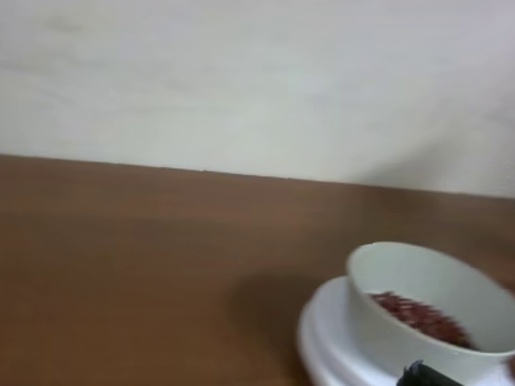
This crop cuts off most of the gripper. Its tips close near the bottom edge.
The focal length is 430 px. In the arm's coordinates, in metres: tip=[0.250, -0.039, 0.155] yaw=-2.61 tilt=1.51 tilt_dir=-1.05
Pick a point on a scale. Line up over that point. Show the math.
Scale: pixel (336, 370)
Where the gripper would land: below the picture
Offset right in the picture ≈ 0.112 m
Offset up in the picture ≈ 0.147 m
Picture right, in the arm's axes = (cos(yaw), sin(yaw)) = (cos(-2.61), sin(-2.61)) = (-0.862, -0.507)
Picture up, in the arm's axes = (-sin(yaw), cos(yaw)) = (0.507, -0.862)
Move = offset right × picture right + offset up × picture up = 0.112 × (-0.862, -0.507) + 0.147 × (0.507, -0.862) = (-0.022, -0.183) m
Goal = tip + move = (0.250, -0.039) + (-0.022, -0.183) = (0.228, -0.222) m
Length of the move = √((-0.022)² + (-0.183)²) = 0.184 m
Lined up to begin with (within 0.02 m)? 0.184 ≥ 0.02, so no
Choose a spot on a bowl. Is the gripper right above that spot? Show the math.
Bowl: pixel (438, 304)
Where the gripper would land: below the picture
Offset right in the picture ≈ 0.208 m
Offset up in the picture ≈ 0.208 m
Picture right, in the arm's axes = (cos(yaw), sin(yaw)) = (cos(-2.61), sin(-2.61)) = (-0.862, -0.507)
Picture up, in the arm's axes = (-sin(yaw), cos(yaw)) = (0.507, -0.862)
Move = offset right × picture right + offset up × picture up = 0.208 × (-0.862, -0.507) + 0.208 × (0.507, -0.862) = (-0.074, -0.285) m
Goal = tip + move = (0.250, -0.039) + (-0.074, -0.285) = (0.176, -0.324) m
Length of the move = √((-0.074)² + (-0.285)²) = 0.294 m
Lined up (within 0.02 m)? 0.294 ≥ 0.02, so no
